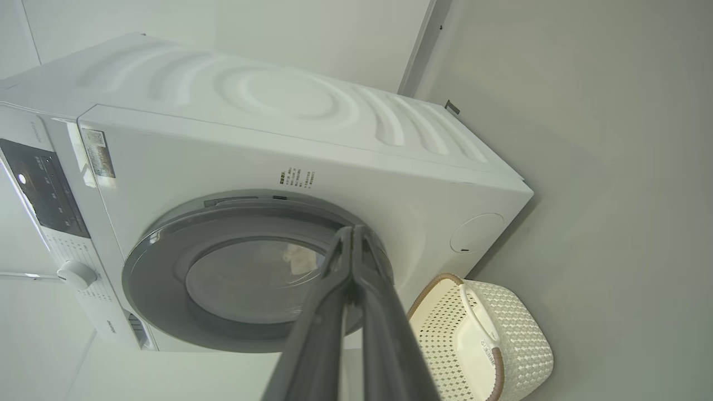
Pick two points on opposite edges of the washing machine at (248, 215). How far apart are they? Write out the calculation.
Actual span: about 68.7 cm
Opposite edges: (219, 349), (282, 66)
Span in the image = sqrt((282 - 219)^2 + (349 - 66)^2) = 290 px
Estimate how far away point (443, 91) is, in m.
0.89
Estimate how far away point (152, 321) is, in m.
0.52
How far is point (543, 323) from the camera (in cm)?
48.6
